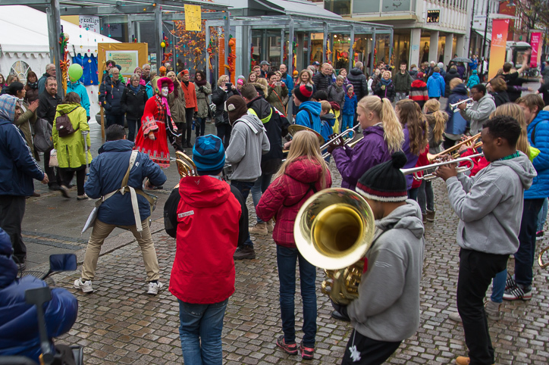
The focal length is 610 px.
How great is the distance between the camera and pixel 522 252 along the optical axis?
20.4 ft

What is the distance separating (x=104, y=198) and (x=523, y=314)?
165 inches

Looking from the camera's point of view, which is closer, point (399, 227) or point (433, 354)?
point (399, 227)

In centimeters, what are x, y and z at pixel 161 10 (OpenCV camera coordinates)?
(-288, -433, 1549)

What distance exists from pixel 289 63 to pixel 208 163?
1875cm

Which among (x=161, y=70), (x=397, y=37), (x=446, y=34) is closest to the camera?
(x=161, y=70)

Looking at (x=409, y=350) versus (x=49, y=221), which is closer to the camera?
(x=409, y=350)

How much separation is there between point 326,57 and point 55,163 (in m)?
17.3

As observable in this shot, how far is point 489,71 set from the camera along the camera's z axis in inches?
1167

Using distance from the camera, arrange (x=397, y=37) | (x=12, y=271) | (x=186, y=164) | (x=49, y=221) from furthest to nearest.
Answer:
(x=397, y=37)
(x=49, y=221)
(x=186, y=164)
(x=12, y=271)

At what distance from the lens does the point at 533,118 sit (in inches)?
268

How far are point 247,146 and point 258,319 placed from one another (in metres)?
2.61

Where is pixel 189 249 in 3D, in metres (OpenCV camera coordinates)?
(-0.53, 0.42, 3.72)

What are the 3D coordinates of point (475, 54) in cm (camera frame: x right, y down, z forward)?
(1954, -1238, 6401)

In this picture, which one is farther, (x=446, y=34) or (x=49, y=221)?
(x=446, y=34)

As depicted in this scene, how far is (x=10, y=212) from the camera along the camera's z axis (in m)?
6.50

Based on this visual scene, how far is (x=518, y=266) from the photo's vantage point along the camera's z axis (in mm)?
6302

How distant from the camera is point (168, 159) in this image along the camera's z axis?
12.6 m

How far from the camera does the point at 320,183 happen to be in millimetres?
4839

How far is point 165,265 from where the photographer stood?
7028 millimetres

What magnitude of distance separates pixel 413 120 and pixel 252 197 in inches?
104

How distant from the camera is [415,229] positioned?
10.9 feet

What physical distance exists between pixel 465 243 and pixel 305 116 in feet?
15.6
